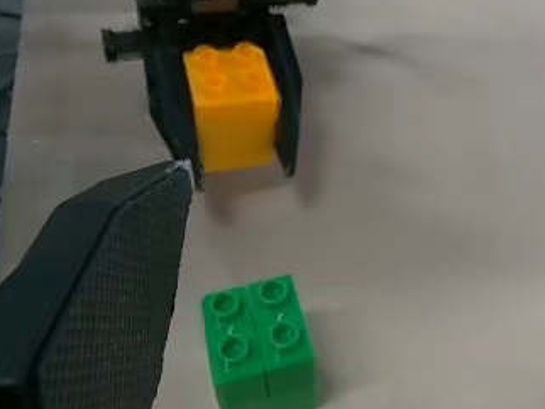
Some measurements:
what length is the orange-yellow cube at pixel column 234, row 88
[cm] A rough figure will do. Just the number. 5
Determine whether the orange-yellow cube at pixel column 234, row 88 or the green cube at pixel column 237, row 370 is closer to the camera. green cube
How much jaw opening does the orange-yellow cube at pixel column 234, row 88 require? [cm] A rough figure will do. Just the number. 3
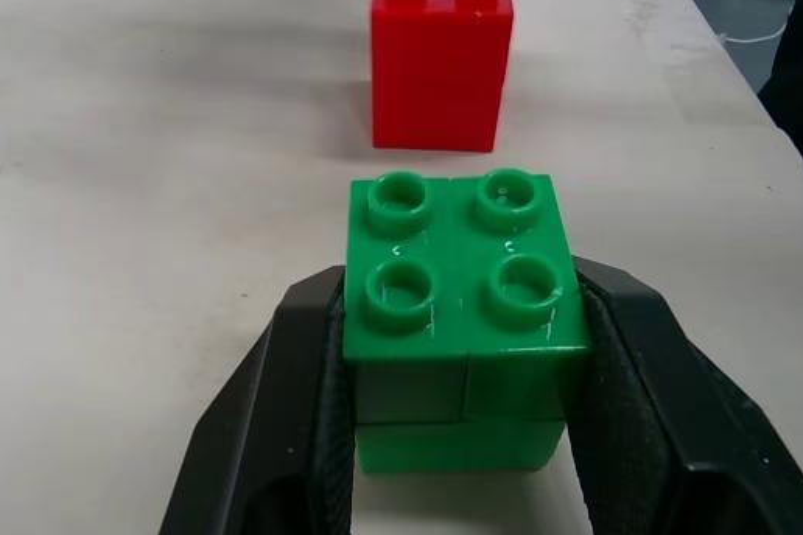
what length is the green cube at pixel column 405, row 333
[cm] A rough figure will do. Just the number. 4
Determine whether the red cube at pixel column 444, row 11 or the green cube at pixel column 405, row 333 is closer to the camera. green cube
